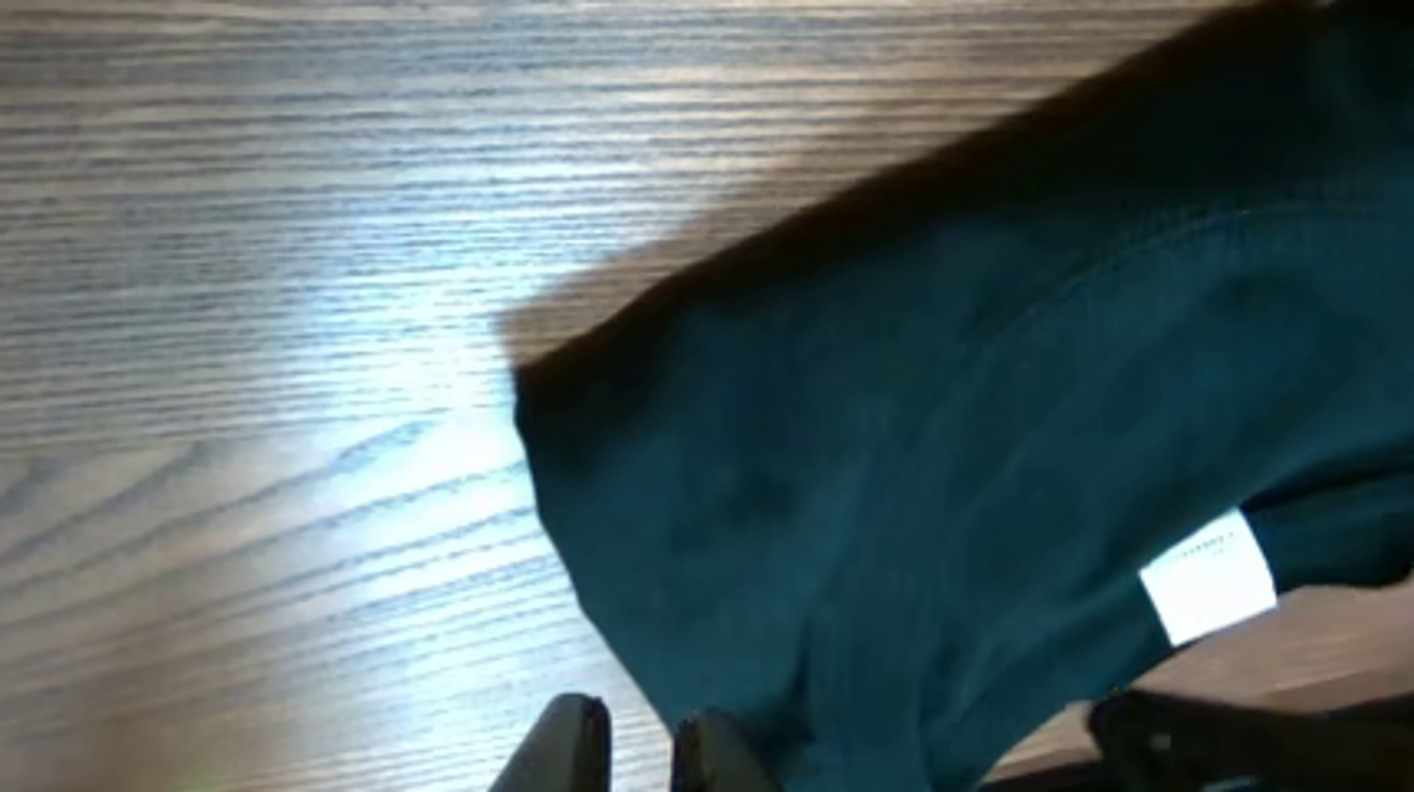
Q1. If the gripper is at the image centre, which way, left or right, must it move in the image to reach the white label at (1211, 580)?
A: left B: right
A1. B

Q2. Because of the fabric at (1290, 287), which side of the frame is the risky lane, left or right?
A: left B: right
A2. B

